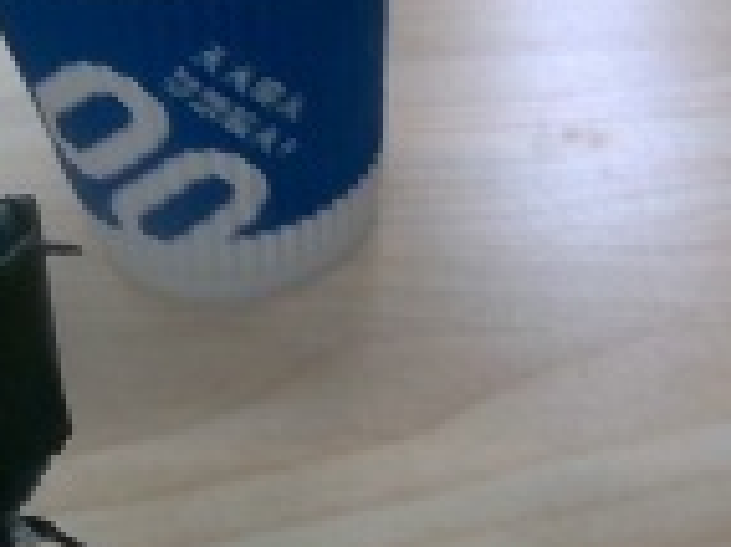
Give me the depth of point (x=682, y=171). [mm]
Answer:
233 mm.
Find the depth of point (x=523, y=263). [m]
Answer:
0.215 m.
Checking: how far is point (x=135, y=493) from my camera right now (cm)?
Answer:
18.4 cm.
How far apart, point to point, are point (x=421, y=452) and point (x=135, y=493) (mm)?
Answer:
45 mm.
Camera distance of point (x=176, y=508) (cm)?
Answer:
18.1 cm.
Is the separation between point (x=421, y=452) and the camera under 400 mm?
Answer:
Yes.
